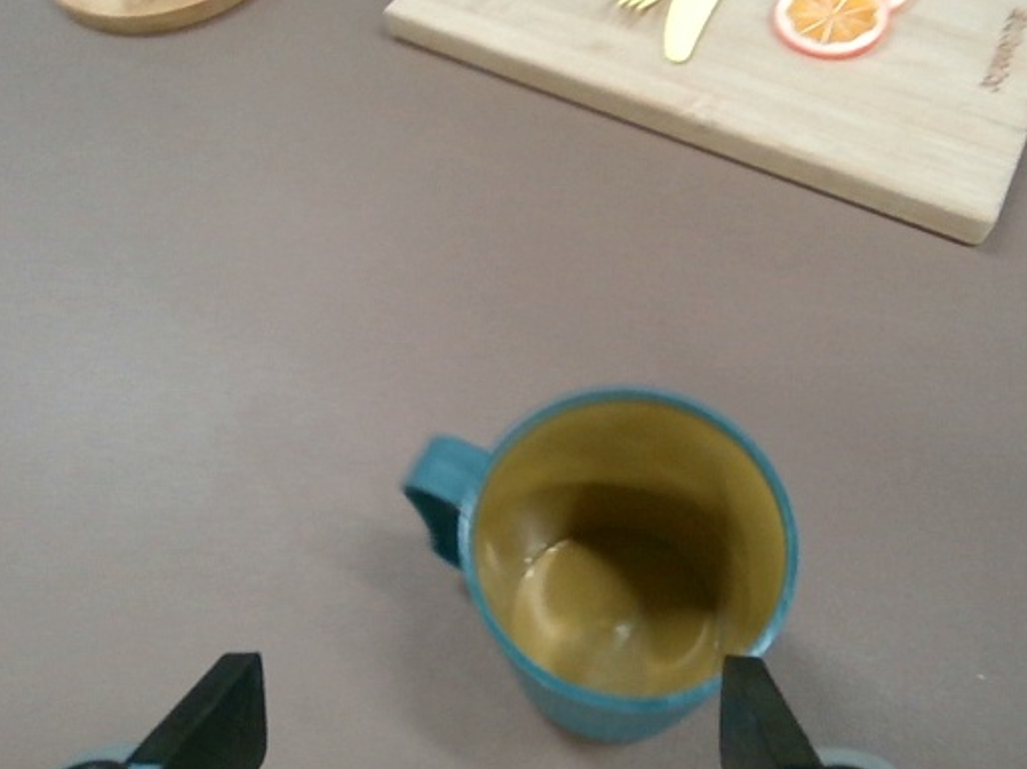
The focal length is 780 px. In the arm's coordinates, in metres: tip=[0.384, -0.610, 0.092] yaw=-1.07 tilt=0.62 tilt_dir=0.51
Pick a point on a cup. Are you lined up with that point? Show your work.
Cup: at (621, 537)
Where the gripper would land if lowered vertically: (517, 759)
Error right in the image ≈ 0.038 m
Error up in the image ≈ 0.072 m
Image right, in the arm's axes = (cos(yaw), sin(yaw)) = (cos(-1.07), sin(-1.07)) = (0.480, -0.877)
Image up, in the arm's axes = (-sin(yaw), cos(yaw)) = (0.877, 0.480)
Move = error right × image right + error up × image up = 0.038 × (0.480, -0.877) + 0.072 × (0.877, 0.480) = (0.081, 0.001) m
New position = tip + move = (0.384, -0.610) + (0.081, 0.001) = (0.465, -0.609) m
Distance to move = √(0.081² + 0.001²) = 0.081 m
Lined up (within 0.02 m)? 0.081 ≥ 0.02, so no
